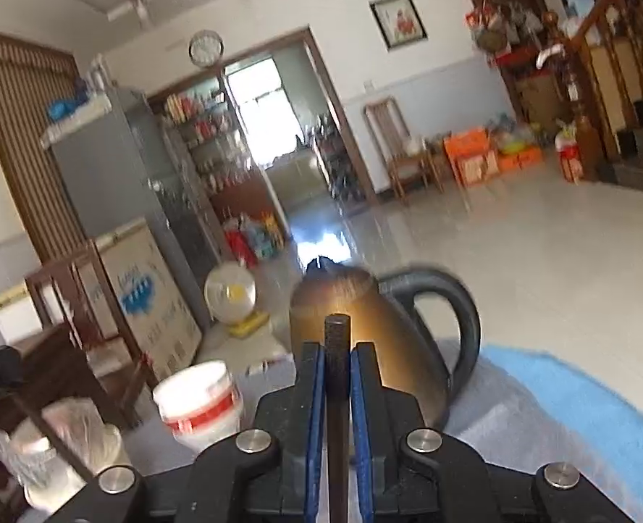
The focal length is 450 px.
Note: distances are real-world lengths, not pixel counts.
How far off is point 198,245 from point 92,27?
2.32 meters

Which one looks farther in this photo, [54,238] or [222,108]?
[222,108]

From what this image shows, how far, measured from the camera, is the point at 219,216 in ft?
14.46

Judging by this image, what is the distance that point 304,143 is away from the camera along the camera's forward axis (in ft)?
15.28

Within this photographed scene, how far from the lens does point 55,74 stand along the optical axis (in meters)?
2.96

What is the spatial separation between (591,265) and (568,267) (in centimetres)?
11.5

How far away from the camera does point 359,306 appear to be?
431 mm

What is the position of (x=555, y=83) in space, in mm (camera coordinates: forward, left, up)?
(3755, -2342, 1752)

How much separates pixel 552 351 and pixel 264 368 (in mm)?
1073

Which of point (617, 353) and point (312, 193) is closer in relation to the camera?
point (617, 353)

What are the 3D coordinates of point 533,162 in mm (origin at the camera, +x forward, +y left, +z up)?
(3700, -1947, 891)

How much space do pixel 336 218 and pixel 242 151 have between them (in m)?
1.20

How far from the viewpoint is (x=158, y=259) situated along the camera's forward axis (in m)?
2.54

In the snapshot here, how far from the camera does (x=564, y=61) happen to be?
93.80 inches

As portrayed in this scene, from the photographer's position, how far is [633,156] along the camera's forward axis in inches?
90.69

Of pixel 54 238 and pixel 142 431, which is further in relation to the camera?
pixel 54 238

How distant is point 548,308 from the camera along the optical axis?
5.294 feet

